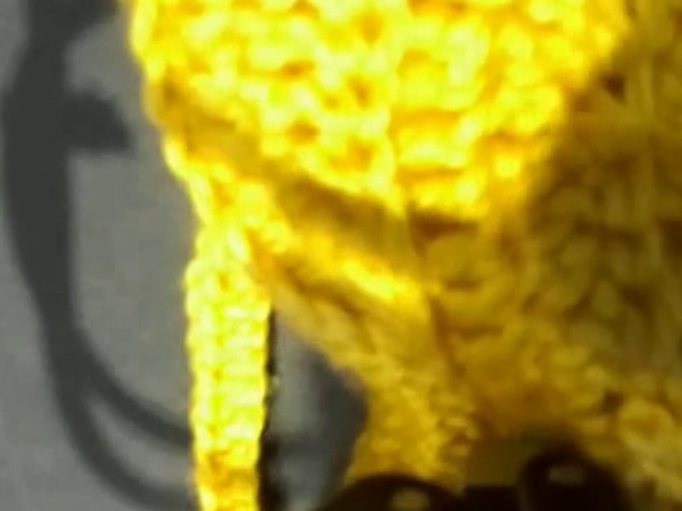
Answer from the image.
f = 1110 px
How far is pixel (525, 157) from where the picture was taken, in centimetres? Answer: Somewhere near 12.2 cm.
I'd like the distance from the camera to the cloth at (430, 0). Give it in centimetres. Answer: 12.1 cm or so.
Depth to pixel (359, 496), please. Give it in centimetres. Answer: Roughly 12.0 cm from the viewpoint.
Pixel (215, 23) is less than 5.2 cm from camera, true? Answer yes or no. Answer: No
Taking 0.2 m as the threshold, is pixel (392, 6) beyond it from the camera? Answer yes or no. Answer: No
